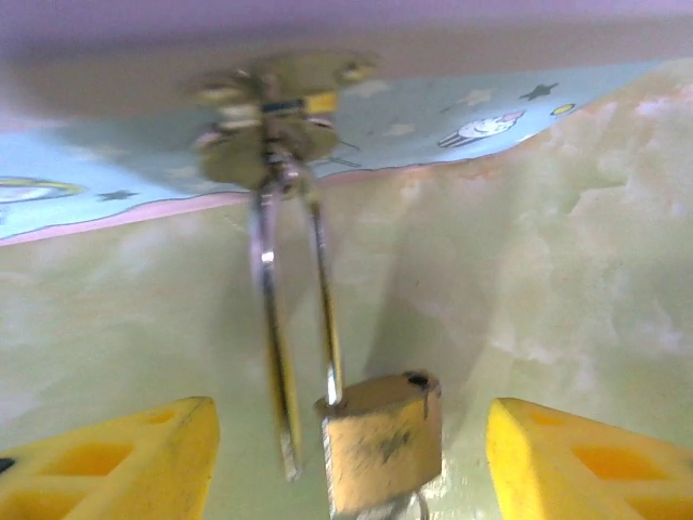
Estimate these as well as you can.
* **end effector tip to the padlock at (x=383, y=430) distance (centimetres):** 1.1
